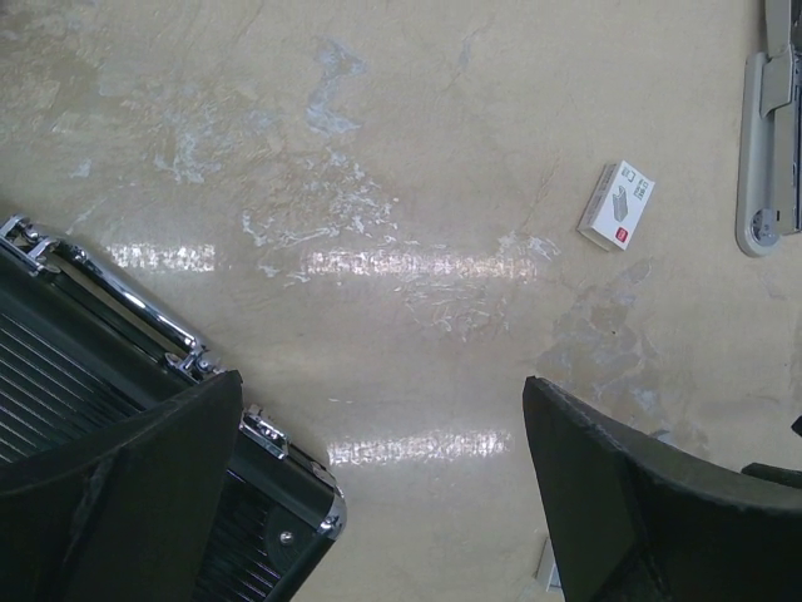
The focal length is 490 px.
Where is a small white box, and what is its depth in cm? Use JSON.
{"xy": [610, 218], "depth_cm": 32.0}
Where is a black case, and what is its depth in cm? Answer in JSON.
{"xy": [84, 364], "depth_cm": 20.3}
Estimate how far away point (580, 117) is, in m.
0.33
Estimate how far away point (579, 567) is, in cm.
10.2
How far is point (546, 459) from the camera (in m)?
0.12
